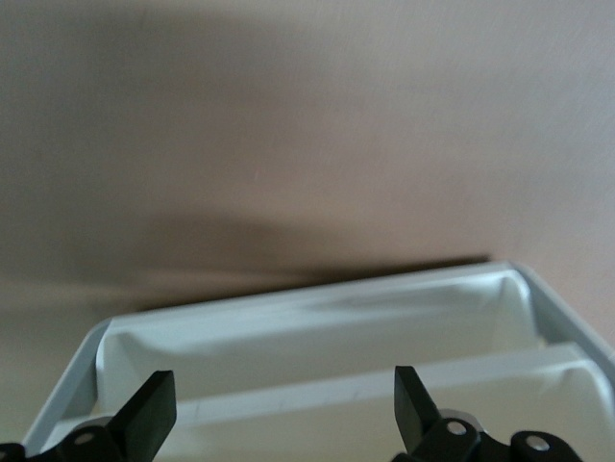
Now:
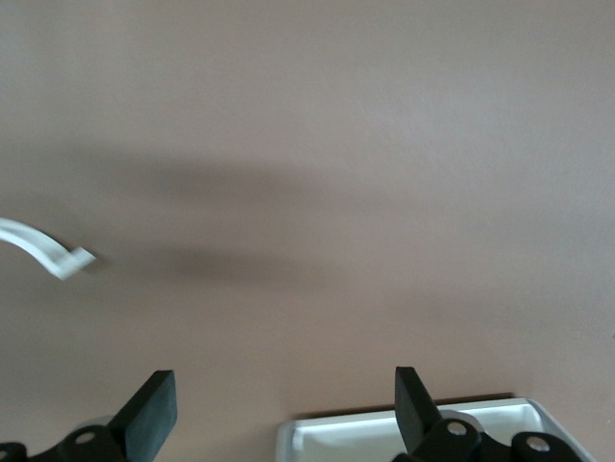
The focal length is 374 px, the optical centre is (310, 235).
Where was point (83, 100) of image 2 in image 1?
out of view
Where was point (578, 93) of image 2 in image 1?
out of view
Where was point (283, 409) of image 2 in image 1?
[94, 298]
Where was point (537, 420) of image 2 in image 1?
[524, 296]
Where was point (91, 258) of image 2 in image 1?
out of view
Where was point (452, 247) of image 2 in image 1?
out of view
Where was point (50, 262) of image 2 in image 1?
out of view
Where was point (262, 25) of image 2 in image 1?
out of view
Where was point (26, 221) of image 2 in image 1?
out of view
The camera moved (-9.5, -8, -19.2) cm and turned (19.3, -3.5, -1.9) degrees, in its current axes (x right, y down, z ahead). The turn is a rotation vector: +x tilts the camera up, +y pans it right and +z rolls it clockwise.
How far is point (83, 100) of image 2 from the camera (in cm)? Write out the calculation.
Same point in image 1: out of view, so can't triangulate
Depth by eye: about 32.1 cm
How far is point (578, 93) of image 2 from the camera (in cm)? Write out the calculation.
Same point in image 1: out of view, so can't triangulate
Depth by eye: about 33.8 cm
